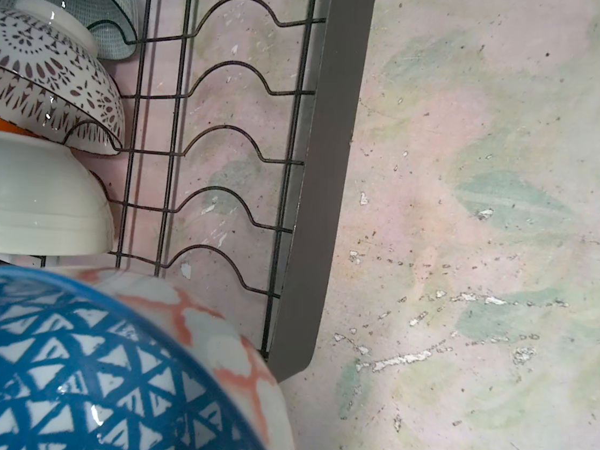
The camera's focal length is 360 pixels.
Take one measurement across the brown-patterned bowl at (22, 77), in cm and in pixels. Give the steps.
True size ≈ 8.1 cm
Edge pixels: (5, 120), (63, 11)
Size in the image = √((63 - 5)² + (120 - 11)²) = 123 px
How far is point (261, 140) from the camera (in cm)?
23.1
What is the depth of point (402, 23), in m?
0.20
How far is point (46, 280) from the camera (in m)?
0.08
